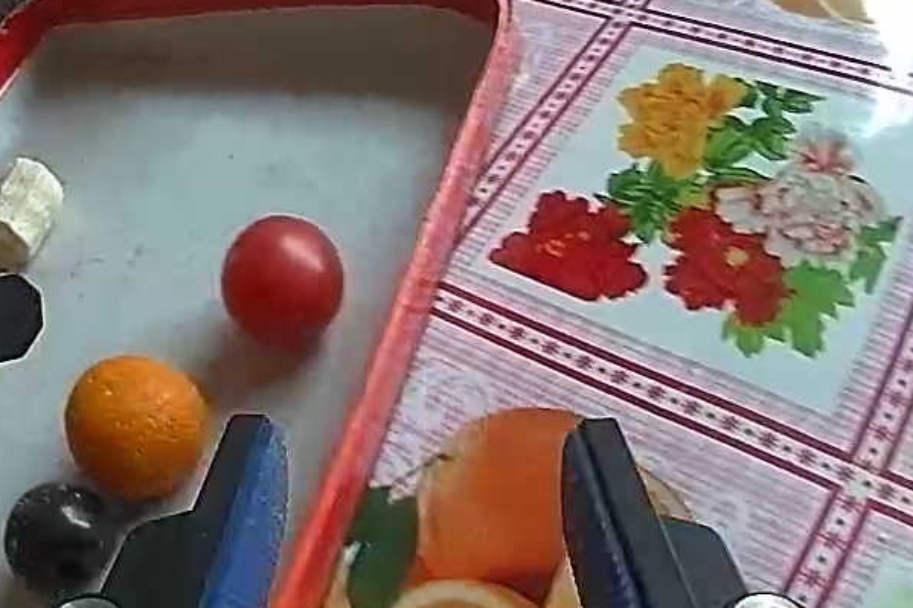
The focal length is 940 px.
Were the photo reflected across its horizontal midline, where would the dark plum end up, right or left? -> Left
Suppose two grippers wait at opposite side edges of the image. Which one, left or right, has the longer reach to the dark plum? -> Right
